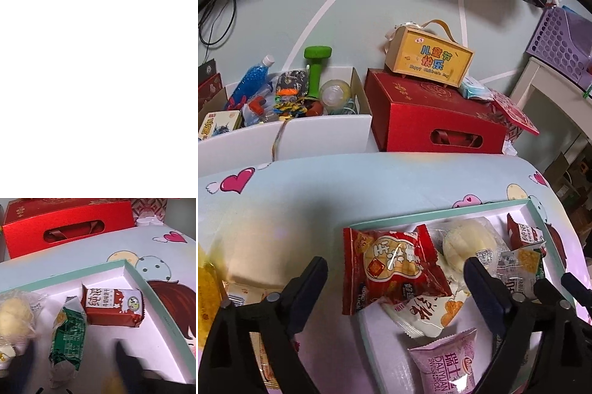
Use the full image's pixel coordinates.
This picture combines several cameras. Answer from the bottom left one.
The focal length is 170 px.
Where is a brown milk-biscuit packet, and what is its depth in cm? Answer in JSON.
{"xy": [112, 308], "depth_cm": 18.1}
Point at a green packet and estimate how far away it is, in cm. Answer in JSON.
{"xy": [67, 337], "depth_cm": 13.3}
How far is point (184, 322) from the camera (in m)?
0.173
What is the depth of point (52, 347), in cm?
13.0
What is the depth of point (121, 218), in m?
0.391
